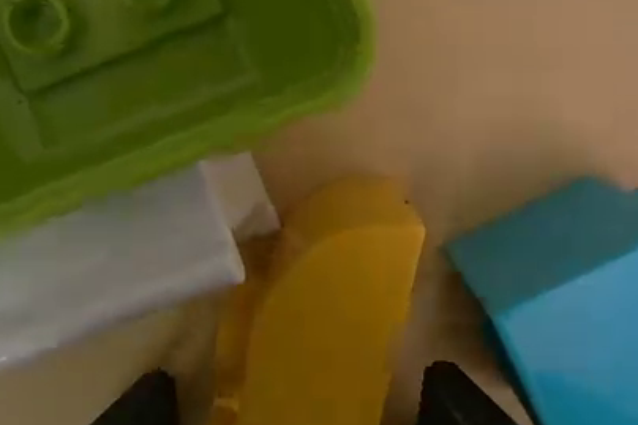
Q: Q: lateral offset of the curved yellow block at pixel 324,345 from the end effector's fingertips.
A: 3 millimetres to the right
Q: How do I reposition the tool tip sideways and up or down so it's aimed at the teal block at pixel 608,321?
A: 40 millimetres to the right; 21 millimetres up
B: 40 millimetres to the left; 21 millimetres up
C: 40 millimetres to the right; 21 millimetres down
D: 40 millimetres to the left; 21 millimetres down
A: A
